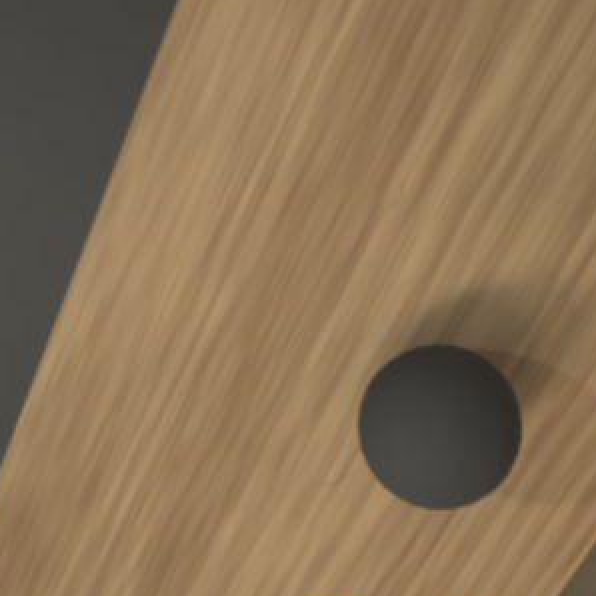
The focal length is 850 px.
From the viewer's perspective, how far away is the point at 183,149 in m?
0.198

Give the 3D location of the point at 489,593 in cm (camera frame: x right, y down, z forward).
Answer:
(5.7, 8.8, 25.4)

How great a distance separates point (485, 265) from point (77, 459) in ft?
0.390

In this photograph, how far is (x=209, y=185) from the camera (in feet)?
0.663

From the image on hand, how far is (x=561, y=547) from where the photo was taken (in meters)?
0.248

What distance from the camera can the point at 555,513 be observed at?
243mm

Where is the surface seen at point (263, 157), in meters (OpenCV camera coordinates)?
(-0.008, -0.033, 0.200)

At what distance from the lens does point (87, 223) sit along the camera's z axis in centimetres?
20.5

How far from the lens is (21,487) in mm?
234

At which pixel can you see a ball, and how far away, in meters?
[441, 427], 0.187 meters

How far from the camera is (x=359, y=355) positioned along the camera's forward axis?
221 mm

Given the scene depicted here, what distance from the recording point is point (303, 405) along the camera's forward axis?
8.91 inches
